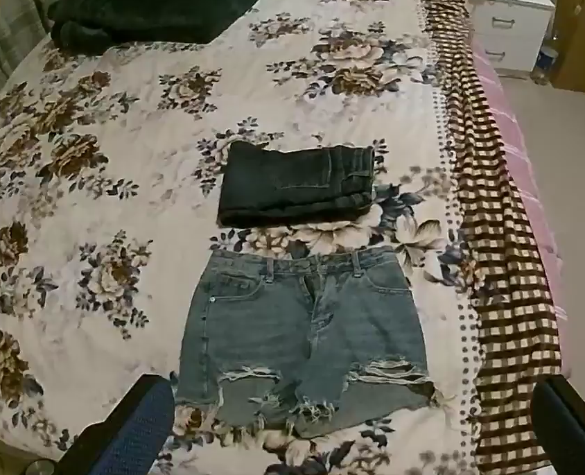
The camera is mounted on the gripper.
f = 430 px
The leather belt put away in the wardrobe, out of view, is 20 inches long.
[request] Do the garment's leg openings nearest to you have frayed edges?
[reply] Yes, the leg openings are frayed.
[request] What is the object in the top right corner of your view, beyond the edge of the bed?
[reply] It is a white piece of furniture with drawers and metal handles.
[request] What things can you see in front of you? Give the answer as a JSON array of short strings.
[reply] ["denim shorts", "folded dark garment", "dark cloth", "floral bedspread", "checkered fabric edge", "white cabinet with drawers", "gripper fingers"]
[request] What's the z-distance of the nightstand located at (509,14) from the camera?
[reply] Around 142.0 cm
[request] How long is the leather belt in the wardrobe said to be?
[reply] 20 inches
